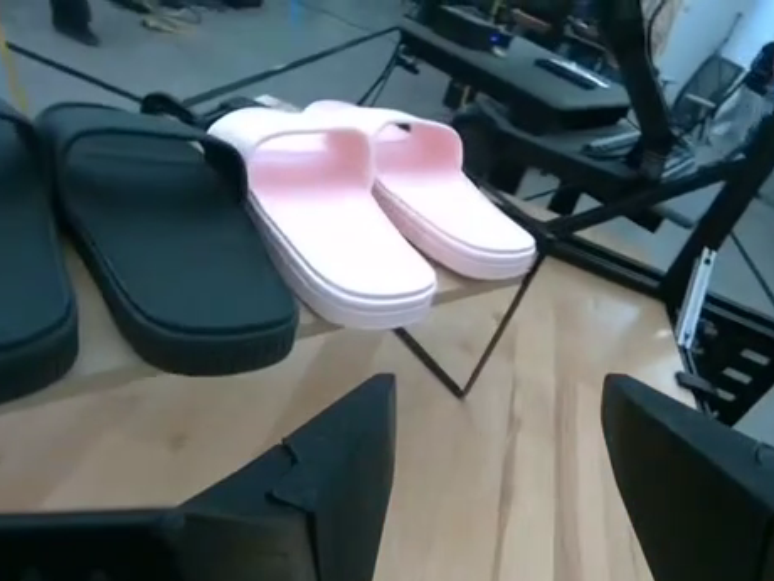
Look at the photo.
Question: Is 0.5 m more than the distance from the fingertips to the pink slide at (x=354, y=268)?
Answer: yes

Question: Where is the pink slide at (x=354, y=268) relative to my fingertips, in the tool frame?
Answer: left 0.068 m, down 0.028 m, forward 0.199 m

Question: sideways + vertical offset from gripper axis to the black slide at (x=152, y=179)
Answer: left 0.179 m, up 0.020 m

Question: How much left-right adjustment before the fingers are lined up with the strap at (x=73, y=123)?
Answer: left 0.213 m

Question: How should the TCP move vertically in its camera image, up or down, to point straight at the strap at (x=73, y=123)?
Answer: up

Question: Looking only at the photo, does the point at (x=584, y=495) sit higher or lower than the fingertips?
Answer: lower

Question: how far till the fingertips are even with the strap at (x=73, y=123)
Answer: 0.203 m

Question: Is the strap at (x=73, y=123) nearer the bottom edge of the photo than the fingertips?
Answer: no

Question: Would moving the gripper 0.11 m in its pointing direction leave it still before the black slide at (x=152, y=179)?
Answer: yes

